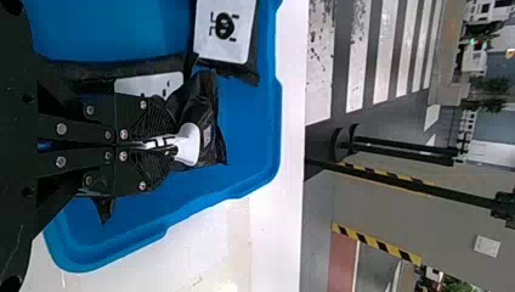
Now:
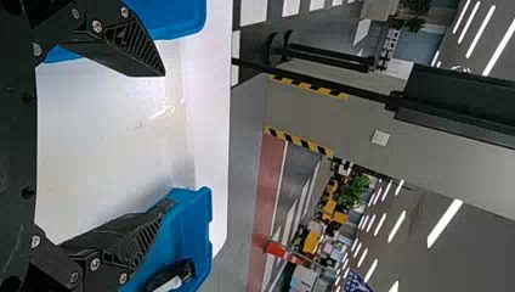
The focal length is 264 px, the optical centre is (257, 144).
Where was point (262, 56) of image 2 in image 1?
[328, 153]
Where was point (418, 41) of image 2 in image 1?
[501, 121]
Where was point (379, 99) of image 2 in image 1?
[481, 203]
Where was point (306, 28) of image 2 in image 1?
[372, 120]
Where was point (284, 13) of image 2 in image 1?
[348, 109]
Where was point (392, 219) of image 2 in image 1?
out of view
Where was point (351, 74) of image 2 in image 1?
[432, 169]
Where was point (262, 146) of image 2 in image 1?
[331, 245]
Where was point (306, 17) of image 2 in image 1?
[370, 110]
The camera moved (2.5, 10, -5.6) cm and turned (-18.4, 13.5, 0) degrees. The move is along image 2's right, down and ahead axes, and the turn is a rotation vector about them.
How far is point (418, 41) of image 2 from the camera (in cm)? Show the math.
Match in image 1: (501, 121)
Lens distortion: small
Without the rotation = (501, 121) rotated by (18.4, -13.5, 0) degrees = (418, 41)
Parallax in x = 418 - 418 = 0 px, too small to triangulate
Estimated depth ~ 1097.7 cm
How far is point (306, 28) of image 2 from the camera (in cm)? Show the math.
Match in image 1: (372, 120)
Lens distortion: small
Without the rotation = (372, 120) rotated by (18.4, -13.5, 0) degrees = (310, 34)
Parallax in y = 34 - 28 = 6 px, too small to triangulate
Estimated depth ~ 310.3 cm
